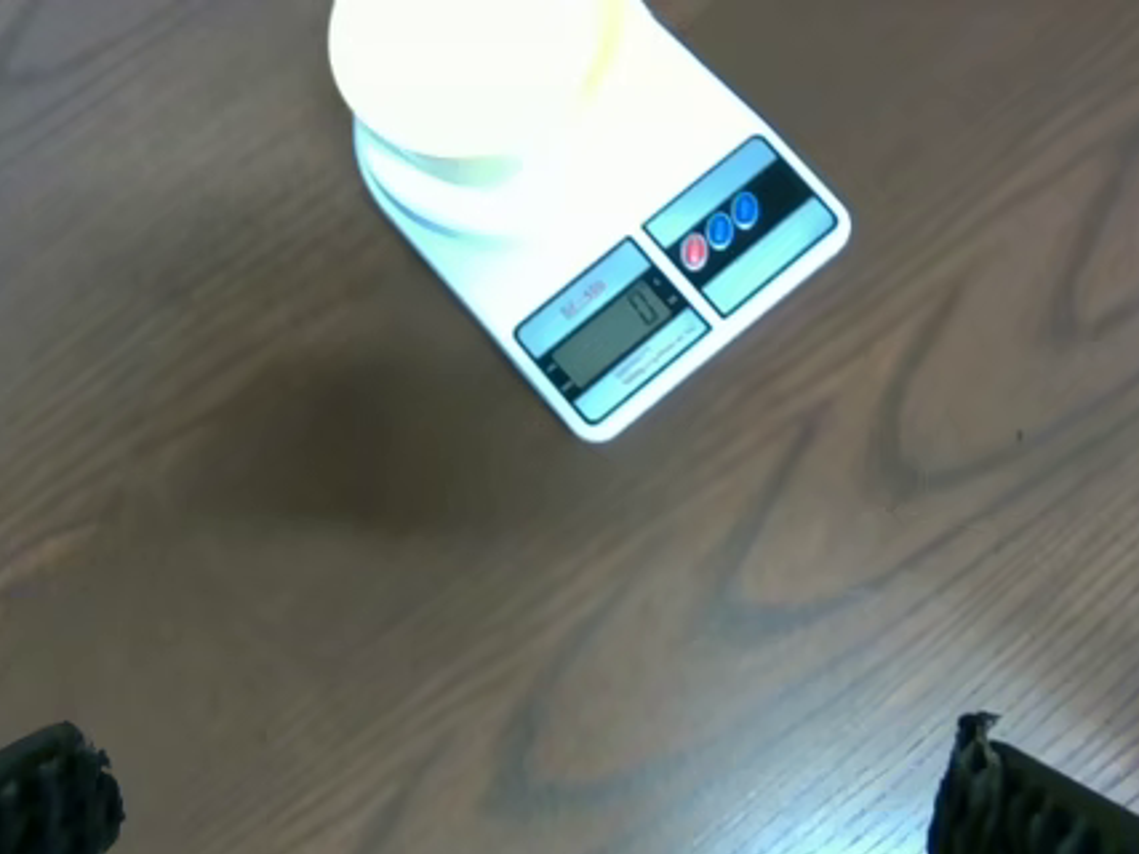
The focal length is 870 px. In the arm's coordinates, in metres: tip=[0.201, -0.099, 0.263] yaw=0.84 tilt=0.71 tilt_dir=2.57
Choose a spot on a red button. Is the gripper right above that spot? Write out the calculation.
Red button: pixel (692, 249)
Spot straight below the gripper: (619, 720)
Error right in the picture ≈ 0.036 m
Error up in the picture ≈ 0.196 m
Picture right, in the arm's axes = (cos(yaw), sin(yaw)) = (cos(0.84), sin(0.84)) = (0.667, 0.745)
Picture up, in the arm's axes = (-sin(yaw), cos(yaw)) = (-0.745, 0.667)
Move = error right * picture right + error up * picture up = 0.036 * (0.667, 0.745) + 0.196 * (-0.745, 0.667) = (-0.122, 0.158) m
New position = tip + move = (0.201, -0.099) + (-0.122, 0.158) = (0.079, 0.059) m
Length of the move = sqrt((-0.122)^2 + 0.158^2) = 0.200 m
Lined up (within 0.02 m)? 0.200 >= 0.02, so no
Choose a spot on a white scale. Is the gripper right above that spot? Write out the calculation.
White scale: pixel (614, 252)
Spot straight below the gripper: (619, 720)
Error right in the picture ≈ 0.003 m
Error up in the picture ≈ 0.196 m
Picture right, in the arm's axes = (cos(yaw), sin(yaw)) = (cos(0.84), sin(0.84)) = (0.667, 0.745)
Picture up, in the arm's axes = (-sin(yaw), cos(yaw)) = (-0.745, 0.667)
Move = error right * picture right + error up * picture up = 0.003 * (0.667, 0.745) + 0.196 * (-0.745, 0.667) = (-0.144, 0.133) m
New position = tip + move = (0.201, -0.099) + (-0.144, 0.133) = (0.057, 0.034) m
Length of the move = sqrt((-0.144)^2 + 0.133^2) = 0.196 m
Lined up (within 0.02 m)? 0.196 >= 0.02, so no
